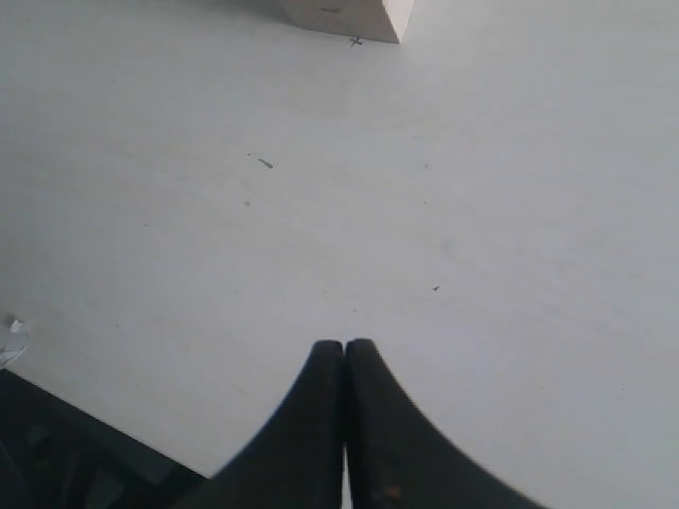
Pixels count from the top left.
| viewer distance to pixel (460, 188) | 32.9 cm |
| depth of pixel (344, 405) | 10.0 cm |
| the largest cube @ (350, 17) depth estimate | 34.3 cm |
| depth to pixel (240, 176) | 38.4 cm |
